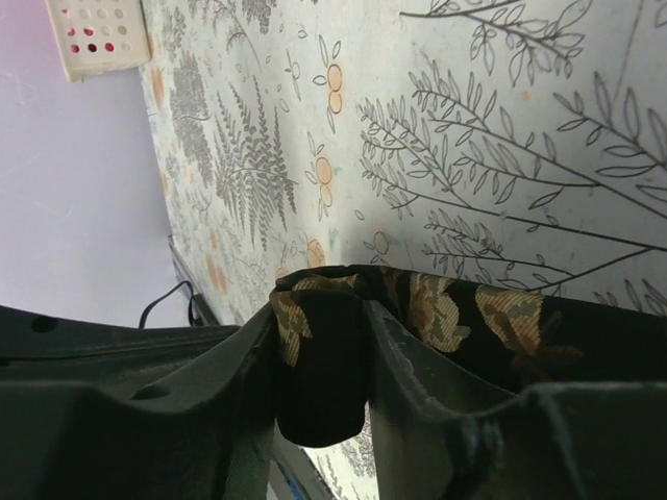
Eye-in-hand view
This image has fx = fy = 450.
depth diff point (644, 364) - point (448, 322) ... -3.5 centimeters
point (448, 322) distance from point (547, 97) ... 5.5 centimeters
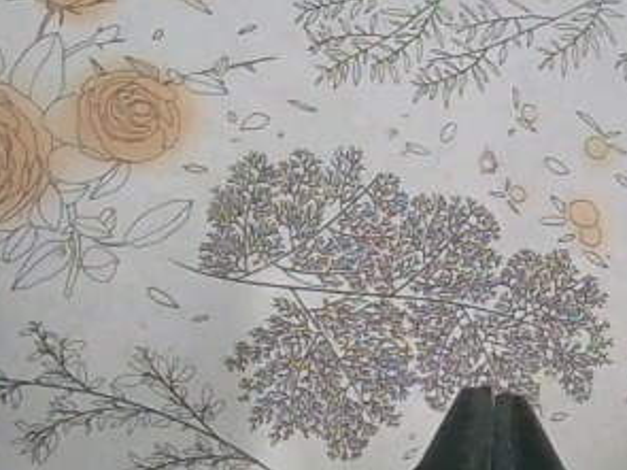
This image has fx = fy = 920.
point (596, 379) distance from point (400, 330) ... 6.7 centimeters
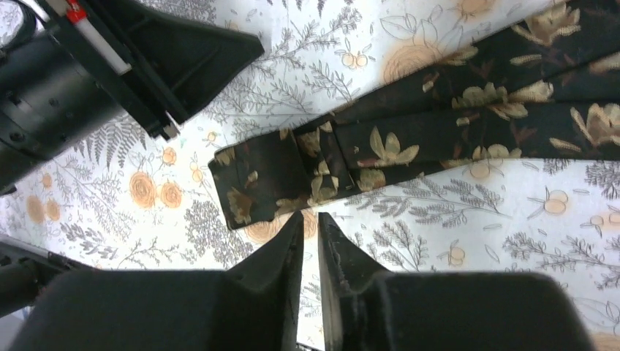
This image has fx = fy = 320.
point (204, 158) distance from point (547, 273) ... 28.1 centimeters
